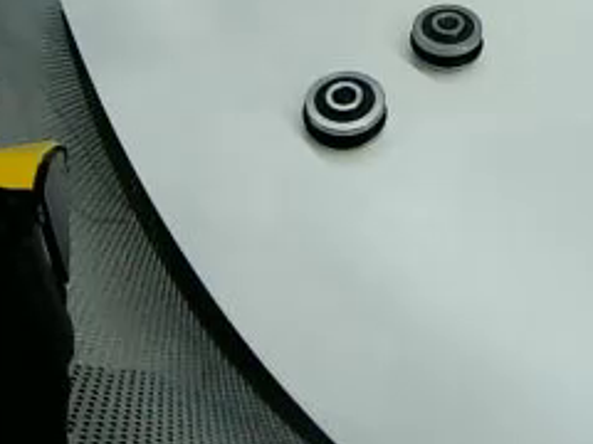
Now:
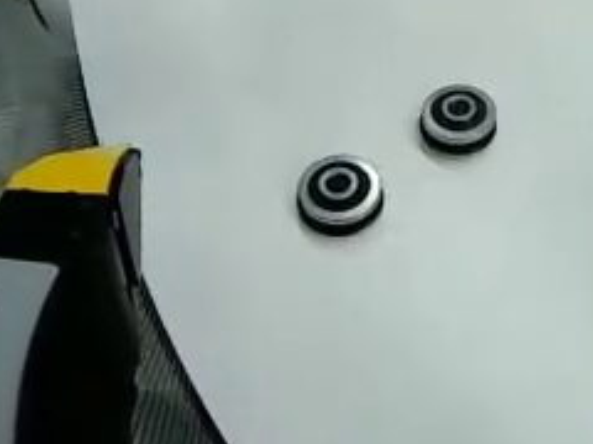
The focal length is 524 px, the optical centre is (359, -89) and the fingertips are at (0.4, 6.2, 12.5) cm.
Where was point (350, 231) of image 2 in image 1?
[357, 143]
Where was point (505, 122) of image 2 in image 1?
[490, 37]
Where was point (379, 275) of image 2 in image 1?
[388, 187]
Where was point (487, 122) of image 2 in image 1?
[475, 36]
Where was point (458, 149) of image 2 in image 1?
[449, 61]
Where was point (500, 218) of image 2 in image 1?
[496, 130]
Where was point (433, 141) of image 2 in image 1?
[425, 55]
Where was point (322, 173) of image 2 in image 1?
[328, 87]
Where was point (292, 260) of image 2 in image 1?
[304, 174]
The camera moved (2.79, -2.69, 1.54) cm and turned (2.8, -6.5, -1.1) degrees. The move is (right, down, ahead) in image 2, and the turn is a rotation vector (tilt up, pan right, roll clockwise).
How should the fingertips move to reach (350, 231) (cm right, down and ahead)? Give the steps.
In image 1: (357, 143)
Lens distortion: large, but it mostly cancels out here
With the camera's turn undone = (357, 143) rotated by (-2.8, 6.5, 1.1) degrees = (412, 176)
Shift in x = 412 - 350 = 62 px
Pixels from centre = 412 - 359 = 53 px
Depth = (focal length · move right - pixels from centre · move ahead) / shift = (524 · 2.79 - 53 · 1.54) / 62 = (1461.96 - 81.62) / 62 = 1380.34 / 62 = 22.3 cm
Right of the camera ≈ -0.5 cm
Down from the camera ≈ 15.7 cm
From the fingertips = (right, down, depth) - fingertips = (-0.5, 15.7, 22.3) - (0.4, 6.2, 12.5) = (-0.9, 9.5, 9.8) cm
Would closing now pinch that exact spot? no
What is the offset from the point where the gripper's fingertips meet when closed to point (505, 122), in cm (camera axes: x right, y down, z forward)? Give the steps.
In image 1: (490, 37)
Lens distortion: too large to triangulate
Depth by eye ≈ 27.6 cm
Right of the camera ≈ 8.4 cm
Down from the camera ≈ 12.1 cm
From the fingertips = (right, down, depth) - fingertips = (8.4, 12.1, 27.6) - (0.4, 6.2, 12.5) = (8.0, 5.9, 15.1) cm
Would closing now pinch that exact spot? no
